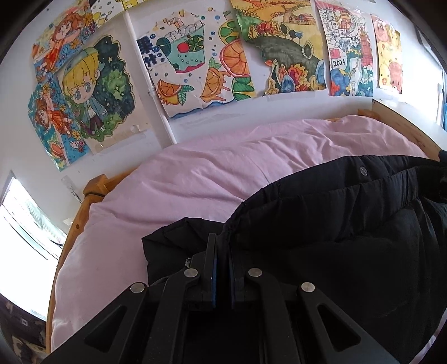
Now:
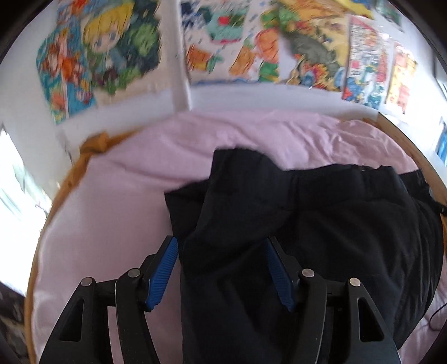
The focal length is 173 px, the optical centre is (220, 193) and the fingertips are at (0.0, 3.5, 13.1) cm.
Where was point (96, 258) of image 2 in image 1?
[95, 293]
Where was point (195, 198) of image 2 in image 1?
[164, 244]
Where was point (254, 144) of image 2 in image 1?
[229, 174]
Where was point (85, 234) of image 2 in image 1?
[87, 275]
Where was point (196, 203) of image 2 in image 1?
[166, 248]
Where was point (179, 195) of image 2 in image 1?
[152, 241]
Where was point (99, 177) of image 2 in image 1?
[96, 224]
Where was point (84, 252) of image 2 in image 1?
[87, 289]
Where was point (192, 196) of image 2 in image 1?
[161, 242]
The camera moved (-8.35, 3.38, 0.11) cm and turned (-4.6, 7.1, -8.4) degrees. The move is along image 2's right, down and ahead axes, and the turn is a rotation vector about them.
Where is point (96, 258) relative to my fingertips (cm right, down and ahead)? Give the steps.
In image 1: (95, 293)
Lens distortion: too large to triangulate
Estimated depth ≈ 16.4 cm
Right of the camera ≈ -15.5 cm
Down from the camera ≈ 8.1 cm
From the fingertips = (right, down, depth) - fingertips = (-15.5, 8.1, 16.4) - (0.0, 3.5, 13.1) = (-15.5, 4.6, 3.3) cm
Between the fingers? no
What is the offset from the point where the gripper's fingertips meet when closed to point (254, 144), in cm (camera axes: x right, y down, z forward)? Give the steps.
In image 1: (229, 174)
Lens distortion: small
Corrected for the turn = (229, 174) rotated by (4.6, -7.1, 8.4) degrees = (211, 160)
Disparity in x = 211 - 254 = -43 px
Pixels from centre = 211 - 220 = -9 px
Depth = (focal length × move right - pixels from centre × move ahead) / disparity = (173 × (-8.35) - (-9) × 0.11) / (-43) = (-1444.55 - (-0.99)) / (-43) = -1443.56 / (-43) = 33.6 cm
Right of the camera ≈ 6.9 cm
Down from the camera ≈ -9.8 cm
From the fingertips = (right, down, depth) - fingertips = (6.9, -9.8, 33.6) - (0.0, 3.5, 13.1) = (6.9, -13.3, 20.5) cm
Between the fingers? no
